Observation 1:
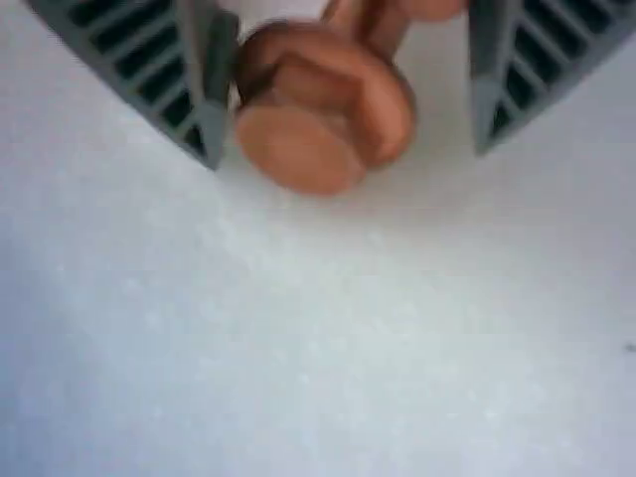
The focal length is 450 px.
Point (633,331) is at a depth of 175 mm.
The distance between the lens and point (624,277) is 160 mm.
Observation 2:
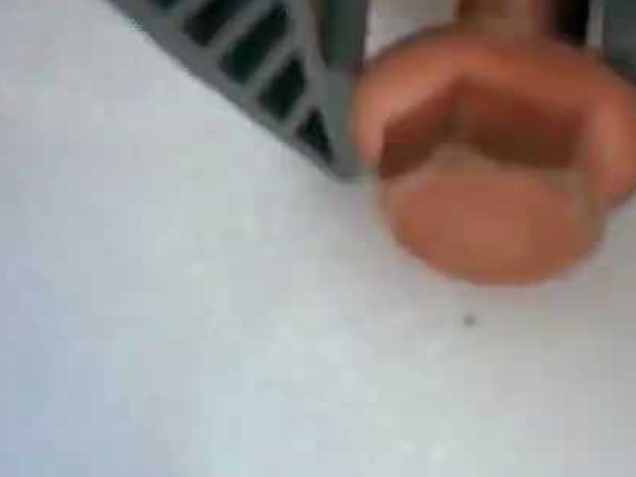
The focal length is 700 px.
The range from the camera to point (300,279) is 127 mm.
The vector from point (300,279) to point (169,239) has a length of 24 mm.
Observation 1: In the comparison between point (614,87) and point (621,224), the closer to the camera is point (614,87).
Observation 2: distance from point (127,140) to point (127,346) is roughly 39 mm
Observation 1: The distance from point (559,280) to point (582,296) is 14 mm.
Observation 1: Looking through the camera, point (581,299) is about 163 mm away.
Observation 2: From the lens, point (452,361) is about 132 mm away.
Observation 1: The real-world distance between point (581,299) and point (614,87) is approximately 76 mm.
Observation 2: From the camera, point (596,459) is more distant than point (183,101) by 23 mm.
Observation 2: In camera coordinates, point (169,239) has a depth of 125 mm.
